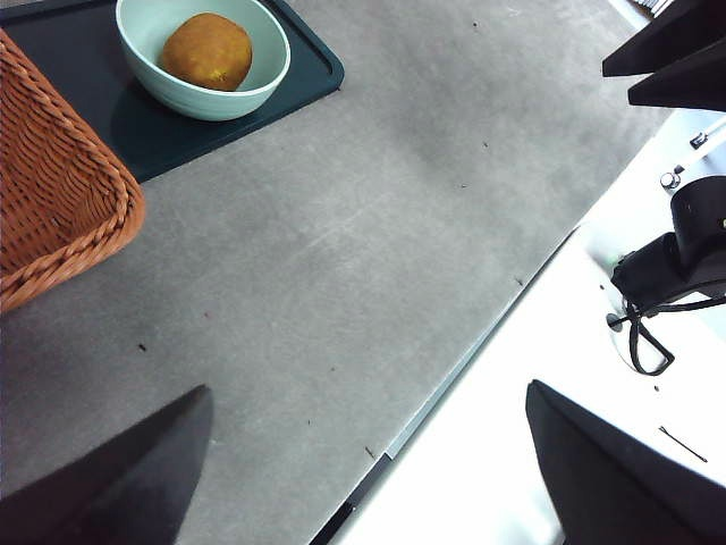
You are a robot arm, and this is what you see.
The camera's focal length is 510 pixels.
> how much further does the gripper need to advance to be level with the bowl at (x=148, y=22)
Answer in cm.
32.2 centimeters more.
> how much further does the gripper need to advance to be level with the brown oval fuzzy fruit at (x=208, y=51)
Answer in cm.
30.2 centimeters more.
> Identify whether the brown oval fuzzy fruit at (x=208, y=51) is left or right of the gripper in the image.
The brown oval fuzzy fruit at (x=208, y=51)? left.
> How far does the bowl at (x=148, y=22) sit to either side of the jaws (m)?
That's 0.168 meters to the left.
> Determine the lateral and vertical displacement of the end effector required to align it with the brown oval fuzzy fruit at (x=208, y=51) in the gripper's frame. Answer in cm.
Move 11.9 centimeters to the left and 9.0 centimeters up.
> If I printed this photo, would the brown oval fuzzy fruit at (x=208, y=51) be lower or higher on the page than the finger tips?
In the photo, the brown oval fuzzy fruit at (x=208, y=51) appears higher than the finger tips.
